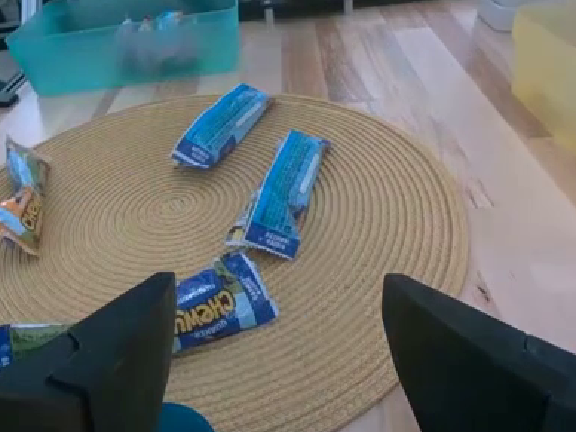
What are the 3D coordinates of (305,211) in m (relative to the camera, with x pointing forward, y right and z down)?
(0.312, 0.010, -0.003)

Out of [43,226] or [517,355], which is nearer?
[517,355]

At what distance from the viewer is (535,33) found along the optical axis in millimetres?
375

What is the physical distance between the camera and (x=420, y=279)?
0.849ft

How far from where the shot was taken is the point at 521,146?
367 mm

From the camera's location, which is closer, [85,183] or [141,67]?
[85,183]

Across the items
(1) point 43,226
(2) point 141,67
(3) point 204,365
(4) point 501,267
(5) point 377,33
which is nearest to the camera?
(3) point 204,365

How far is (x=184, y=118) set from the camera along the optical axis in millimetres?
438

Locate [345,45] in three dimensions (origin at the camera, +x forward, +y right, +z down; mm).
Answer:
(570, 65, -199)

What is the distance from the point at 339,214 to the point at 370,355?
3.95 inches

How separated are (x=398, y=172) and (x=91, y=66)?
1.206 feet

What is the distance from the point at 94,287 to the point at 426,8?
0.574m

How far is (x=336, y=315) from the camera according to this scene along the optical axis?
0.238 m

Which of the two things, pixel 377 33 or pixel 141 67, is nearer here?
pixel 141 67

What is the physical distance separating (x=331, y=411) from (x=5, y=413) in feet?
0.583

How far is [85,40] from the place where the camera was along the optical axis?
495 mm

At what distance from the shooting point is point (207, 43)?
1.700 feet

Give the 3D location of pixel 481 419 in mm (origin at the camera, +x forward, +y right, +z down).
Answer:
(76, 29, 30)

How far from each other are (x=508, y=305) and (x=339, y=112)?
226mm

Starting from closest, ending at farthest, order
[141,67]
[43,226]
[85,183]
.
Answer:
[43,226], [85,183], [141,67]

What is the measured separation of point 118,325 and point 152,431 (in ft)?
0.080

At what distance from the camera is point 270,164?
0.355 m

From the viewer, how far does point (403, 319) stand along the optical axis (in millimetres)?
100
